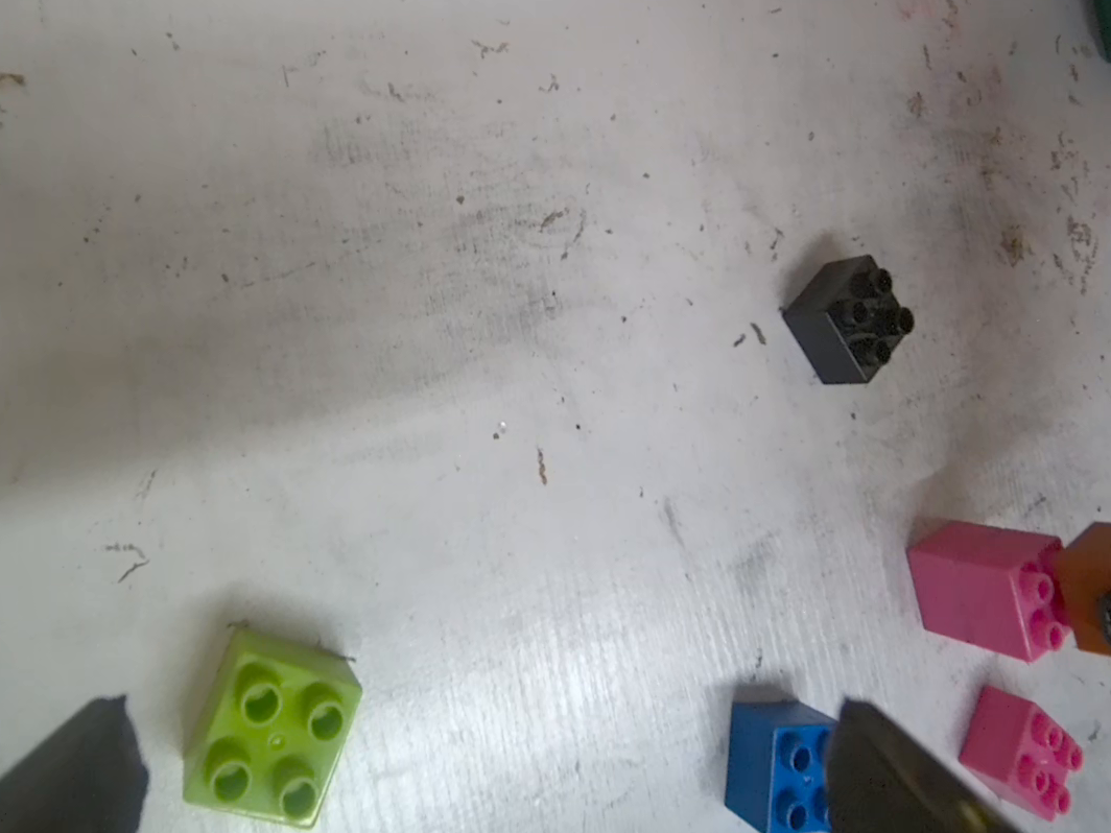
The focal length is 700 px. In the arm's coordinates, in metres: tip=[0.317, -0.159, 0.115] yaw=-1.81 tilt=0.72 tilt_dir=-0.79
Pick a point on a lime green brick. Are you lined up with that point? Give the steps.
Lime green brick: at (273, 726)
Where the gripper would land if lowered straight down: (326, 591)
Gap right in the picture ≈ -0.016 m
Gap up in the picture ≈ -0.023 m
Picture right, in the arm's axes = (cos(yaw), sin(yaw)) = (cos(-1.81), sin(-1.81)) = (-0.237, -0.972)
Picture up, in the arm's axes = (-sin(yaw), cos(yaw)) = (0.972, -0.237)
Move = gap right × picture right + gap up × picture up = -0.016 × (-0.237, -0.972) + (-0.023) × (0.972, -0.237) = (-0.019, 0.021) m
New position = tip + move = (0.317, -0.159) + (-0.019, 0.021) = (0.298, -0.138) m
Length of the move = √((-0.019)² + 0.021²) = 0.028 m
Lined up (within 0.02 m)? 0.028 ≥ 0.02, so no
